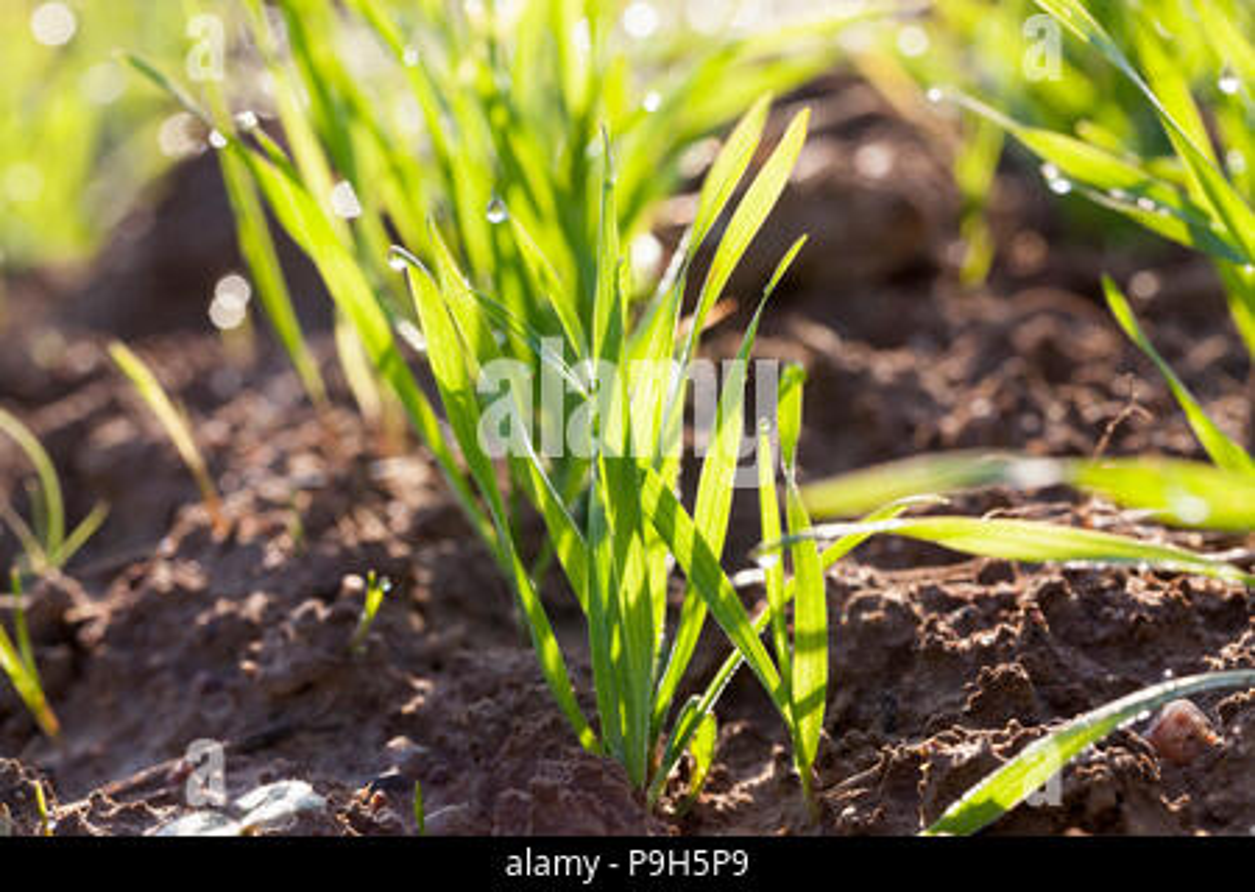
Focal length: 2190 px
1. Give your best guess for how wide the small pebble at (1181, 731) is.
Around 1.1 cm across.
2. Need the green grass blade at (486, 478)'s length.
My estimate is 9.7 cm.
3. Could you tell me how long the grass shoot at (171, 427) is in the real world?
That's around 5.2 cm.
